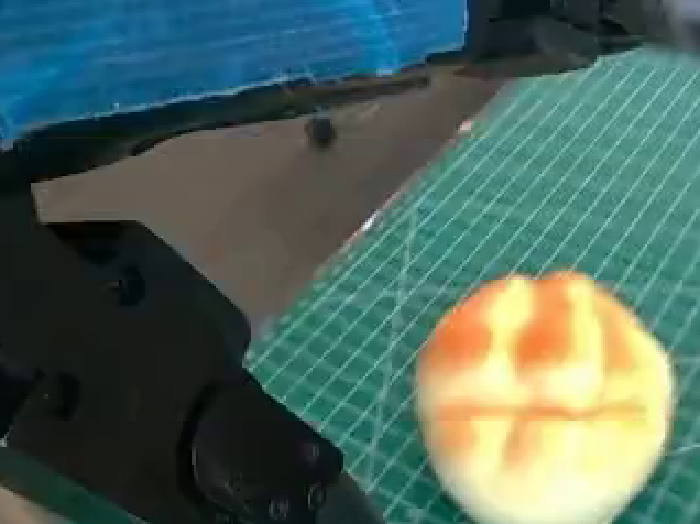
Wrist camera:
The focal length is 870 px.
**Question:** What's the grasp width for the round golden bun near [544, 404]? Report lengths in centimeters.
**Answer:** 7.6

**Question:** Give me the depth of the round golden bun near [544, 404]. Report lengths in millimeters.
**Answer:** 233

